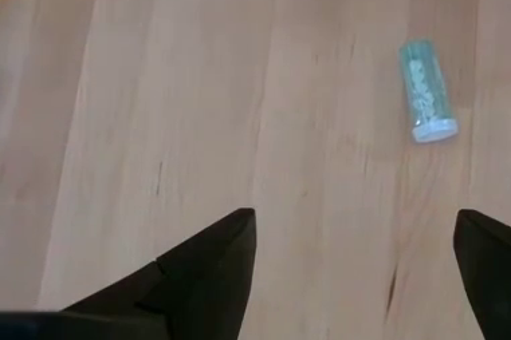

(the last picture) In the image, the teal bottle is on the right.
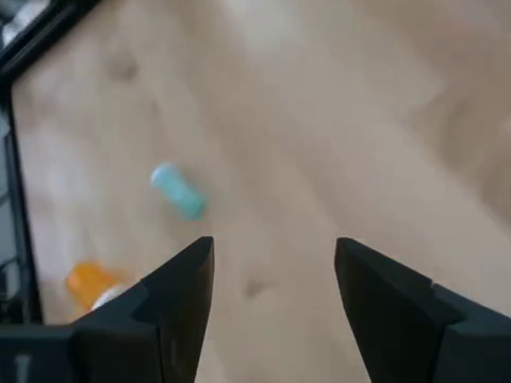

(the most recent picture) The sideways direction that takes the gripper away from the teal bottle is right.
